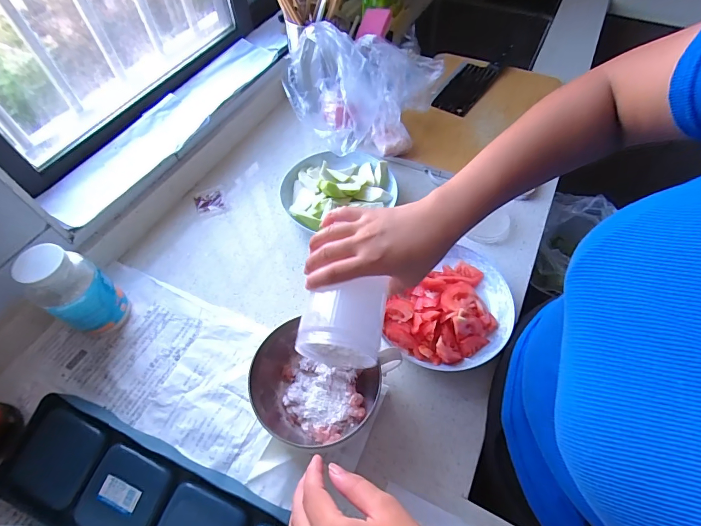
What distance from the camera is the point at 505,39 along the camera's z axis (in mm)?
1198

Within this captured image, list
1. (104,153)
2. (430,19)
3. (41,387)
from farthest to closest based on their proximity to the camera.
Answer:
1. (430,19)
2. (104,153)
3. (41,387)

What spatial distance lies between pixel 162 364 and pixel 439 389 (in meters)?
0.369

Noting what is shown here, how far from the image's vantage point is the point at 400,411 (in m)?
0.466

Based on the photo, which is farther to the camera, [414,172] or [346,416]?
[414,172]

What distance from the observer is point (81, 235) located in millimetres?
540

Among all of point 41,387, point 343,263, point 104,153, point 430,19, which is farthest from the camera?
point 430,19

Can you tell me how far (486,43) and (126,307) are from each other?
4.195 feet

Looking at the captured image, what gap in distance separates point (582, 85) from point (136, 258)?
2.054ft

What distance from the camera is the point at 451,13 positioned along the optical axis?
1.084m

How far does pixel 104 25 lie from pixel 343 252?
71.0cm

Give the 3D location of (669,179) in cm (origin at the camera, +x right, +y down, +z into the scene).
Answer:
(60.6, -16.0, 71.1)

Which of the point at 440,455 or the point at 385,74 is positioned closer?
the point at 440,455

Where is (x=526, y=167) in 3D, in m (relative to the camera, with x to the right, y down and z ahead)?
(0.159, -0.086, 0.339)

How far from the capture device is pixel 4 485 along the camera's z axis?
16.21 inches

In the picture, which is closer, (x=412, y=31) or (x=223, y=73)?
(x=223, y=73)

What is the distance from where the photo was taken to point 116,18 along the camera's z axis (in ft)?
2.323

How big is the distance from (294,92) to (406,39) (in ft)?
1.210

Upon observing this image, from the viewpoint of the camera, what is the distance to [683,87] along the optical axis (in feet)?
0.830

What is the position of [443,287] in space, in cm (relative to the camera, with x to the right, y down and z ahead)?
(12.9, 3.4, 52.2)

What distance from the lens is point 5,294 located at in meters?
0.484

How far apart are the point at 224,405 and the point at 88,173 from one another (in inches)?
17.00

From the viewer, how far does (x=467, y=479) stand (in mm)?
427
